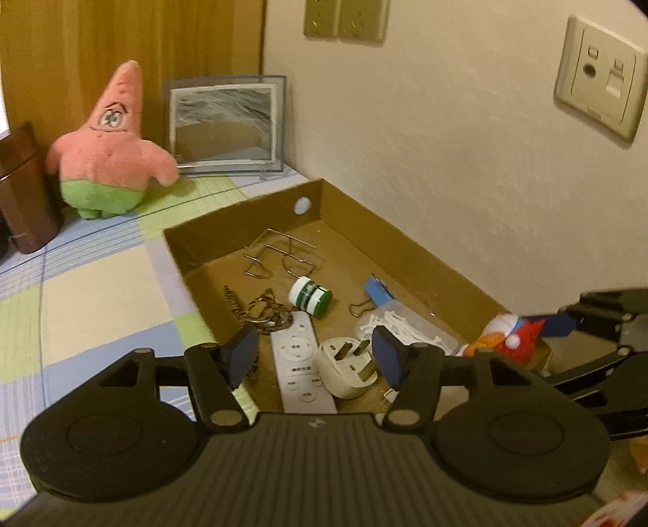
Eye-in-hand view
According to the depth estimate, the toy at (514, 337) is 15.9 centimetres from the camera.
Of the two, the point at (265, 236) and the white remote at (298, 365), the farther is the point at (265, 236).
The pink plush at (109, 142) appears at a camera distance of 33.4 centimetres.
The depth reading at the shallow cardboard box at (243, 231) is 35.0 centimetres.
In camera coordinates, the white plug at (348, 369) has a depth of 22.4 centimetres.
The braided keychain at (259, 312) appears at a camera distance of 28.1 centimetres.
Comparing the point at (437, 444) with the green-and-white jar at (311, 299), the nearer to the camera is the point at (437, 444).
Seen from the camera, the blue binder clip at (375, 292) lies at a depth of 31.0 centimetres.
